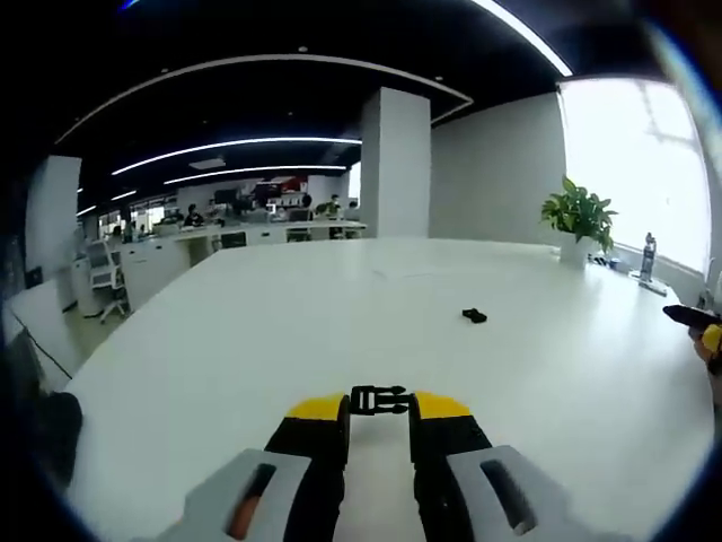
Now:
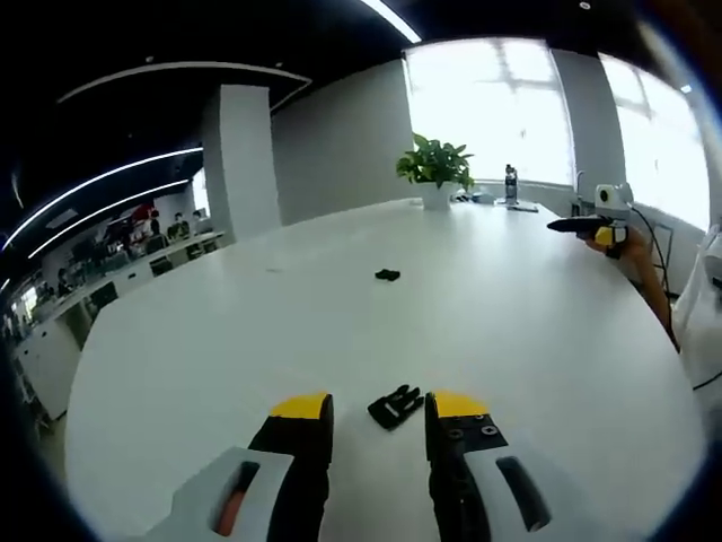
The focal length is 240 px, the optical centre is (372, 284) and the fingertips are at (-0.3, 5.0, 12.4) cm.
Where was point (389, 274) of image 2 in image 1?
[475, 315]
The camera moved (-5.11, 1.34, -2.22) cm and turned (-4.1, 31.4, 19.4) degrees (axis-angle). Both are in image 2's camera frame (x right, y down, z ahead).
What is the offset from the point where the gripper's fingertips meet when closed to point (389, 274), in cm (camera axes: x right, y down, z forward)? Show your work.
Same point in image 1: (475, 315)
Lens distortion: too large to triangulate
Depth by eye ≈ 31.1 cm
Right of the camera = (x − centre x) × depth ÷ focal length = (389 − 372) × 31.1 ÷ 240 = 2.2 cm
Down from the camera = (y − centre y) × depth ÷ focal length = (274 − 284) × 31.1 ÷ 240 = -1.3 cm
From the fingertips = (right, down, depth) − fingertips = (2.2, -1.3, 31.1) − (-0.3, 5.0, 12.4) = (2.5, -6.3, 18.7) cm
Would closing now pinch that exact spot? no
